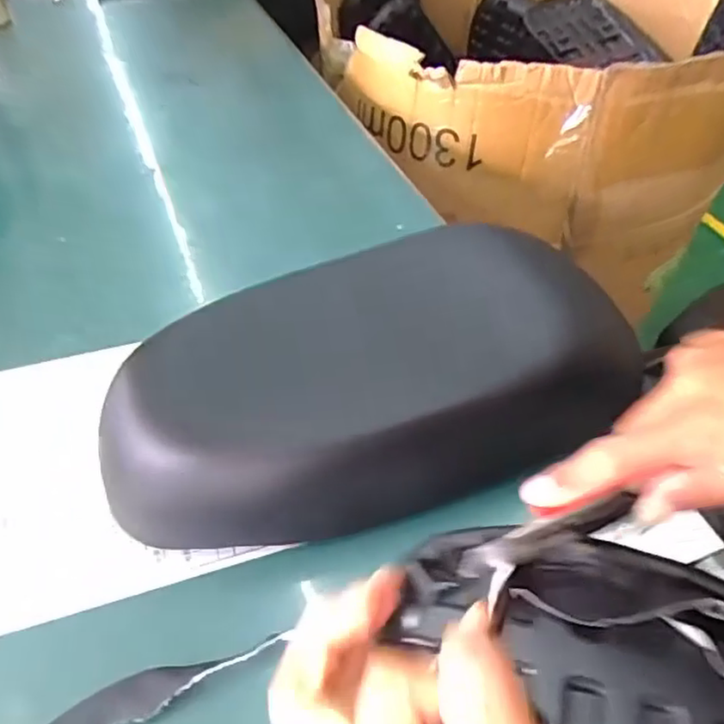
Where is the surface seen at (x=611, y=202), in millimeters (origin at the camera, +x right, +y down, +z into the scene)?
(340, -217, 878)

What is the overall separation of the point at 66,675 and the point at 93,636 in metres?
0.02

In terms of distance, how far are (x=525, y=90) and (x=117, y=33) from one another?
0.65 metres

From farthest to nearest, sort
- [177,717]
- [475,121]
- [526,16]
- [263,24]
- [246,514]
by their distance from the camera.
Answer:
[526,16] > [263,24] > [475,121] > [246,514] > [177,717]

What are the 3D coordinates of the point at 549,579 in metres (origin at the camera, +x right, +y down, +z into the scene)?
(0.087, 0.102, 0.302)

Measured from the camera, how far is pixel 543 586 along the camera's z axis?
29.9 centimetres

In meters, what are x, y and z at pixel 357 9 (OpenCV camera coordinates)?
(-0.008, -0.592, 1.084)

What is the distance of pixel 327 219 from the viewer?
0.70 m

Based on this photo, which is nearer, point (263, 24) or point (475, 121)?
point (475, 121)

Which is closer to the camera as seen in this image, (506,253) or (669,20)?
(506,253)

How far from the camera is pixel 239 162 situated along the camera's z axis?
28.45 inches

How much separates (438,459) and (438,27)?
123.9cm

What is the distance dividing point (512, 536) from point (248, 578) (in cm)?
17.6

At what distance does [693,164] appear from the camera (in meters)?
0.94

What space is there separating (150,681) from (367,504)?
152 millimetres

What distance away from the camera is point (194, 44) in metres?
1.01

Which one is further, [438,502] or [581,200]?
[581,200]

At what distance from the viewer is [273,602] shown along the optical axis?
0.39m

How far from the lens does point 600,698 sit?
27.2cm

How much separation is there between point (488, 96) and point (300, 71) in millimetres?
268

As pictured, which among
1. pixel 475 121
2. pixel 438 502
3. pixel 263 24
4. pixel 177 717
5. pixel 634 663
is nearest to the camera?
pixel 634 663

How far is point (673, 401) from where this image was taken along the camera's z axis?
0.27 meters

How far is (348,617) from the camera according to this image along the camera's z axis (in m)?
0.21
